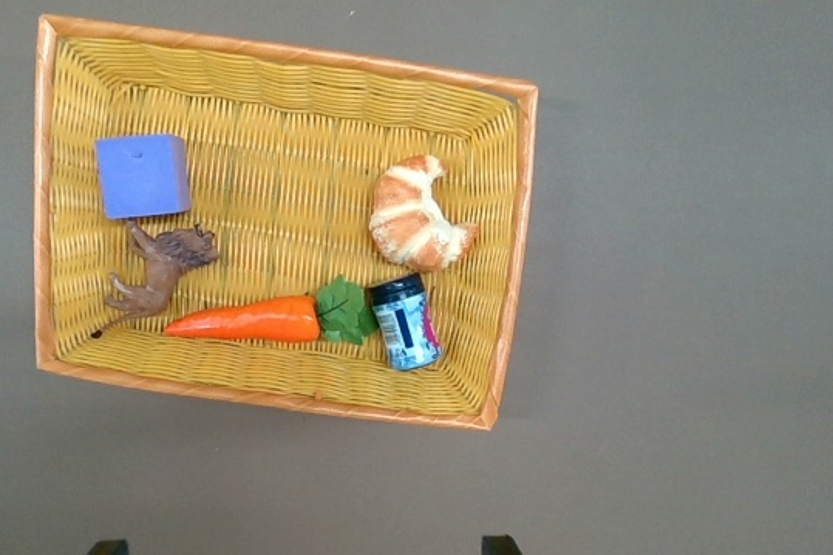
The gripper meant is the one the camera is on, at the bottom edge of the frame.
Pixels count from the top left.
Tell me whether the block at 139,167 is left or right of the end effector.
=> left
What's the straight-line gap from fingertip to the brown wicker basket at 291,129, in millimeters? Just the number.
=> 434
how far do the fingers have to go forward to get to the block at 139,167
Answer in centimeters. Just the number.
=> 32.9
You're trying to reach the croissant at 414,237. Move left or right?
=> right
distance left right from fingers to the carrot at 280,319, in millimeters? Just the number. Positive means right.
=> -44
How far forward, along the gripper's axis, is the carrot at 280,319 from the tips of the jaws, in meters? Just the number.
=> 0.361
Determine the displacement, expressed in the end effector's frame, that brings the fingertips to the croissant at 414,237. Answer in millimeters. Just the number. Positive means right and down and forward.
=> [69, -96, 347]
